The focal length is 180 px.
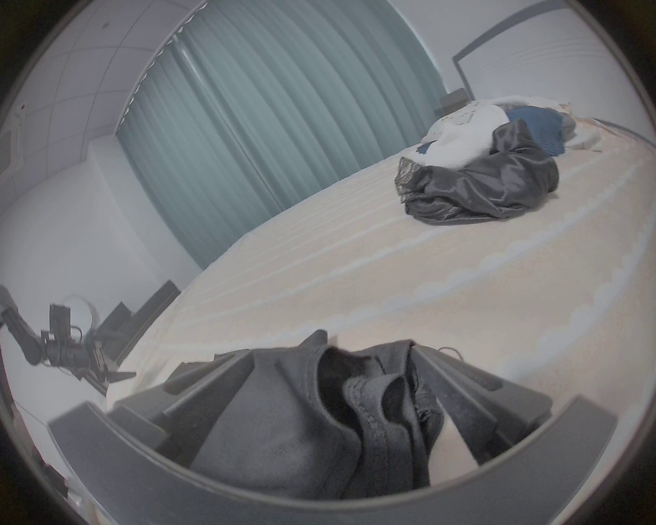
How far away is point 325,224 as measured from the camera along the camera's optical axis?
0.419 m

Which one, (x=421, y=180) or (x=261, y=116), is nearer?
(x=421, y=180)

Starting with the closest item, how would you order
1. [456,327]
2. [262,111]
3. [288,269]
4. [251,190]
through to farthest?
[456,327]
[288,269]
[262,111]
[251,190]

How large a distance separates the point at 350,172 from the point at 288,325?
1.436 meters

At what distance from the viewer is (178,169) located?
1.429 metres

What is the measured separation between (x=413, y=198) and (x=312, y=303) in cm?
19.0

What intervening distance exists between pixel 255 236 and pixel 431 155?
913 mm

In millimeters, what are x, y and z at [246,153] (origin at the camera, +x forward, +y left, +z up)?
(1330, 713, 962)

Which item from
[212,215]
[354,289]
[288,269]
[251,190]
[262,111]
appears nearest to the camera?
[354,289]

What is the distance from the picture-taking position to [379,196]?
0.383 m

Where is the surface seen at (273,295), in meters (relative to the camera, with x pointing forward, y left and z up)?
(0.257, 0.081, -0.048)

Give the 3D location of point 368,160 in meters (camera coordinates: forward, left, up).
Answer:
(1.272, -0.329, 0.813)

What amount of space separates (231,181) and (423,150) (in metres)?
1.739

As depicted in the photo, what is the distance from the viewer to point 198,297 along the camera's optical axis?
0.529 meters

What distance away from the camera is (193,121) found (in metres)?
1.152

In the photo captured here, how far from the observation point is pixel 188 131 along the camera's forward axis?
1203 millimetres

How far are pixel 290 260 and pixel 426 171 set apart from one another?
0.892ft

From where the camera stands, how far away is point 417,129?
3.603 ft

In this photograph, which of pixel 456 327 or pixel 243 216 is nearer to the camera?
pixel 456 327

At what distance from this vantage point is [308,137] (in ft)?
4.031

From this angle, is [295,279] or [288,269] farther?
[288,269]

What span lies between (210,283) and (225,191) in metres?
1.376

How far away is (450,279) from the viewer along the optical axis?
0.407 ft
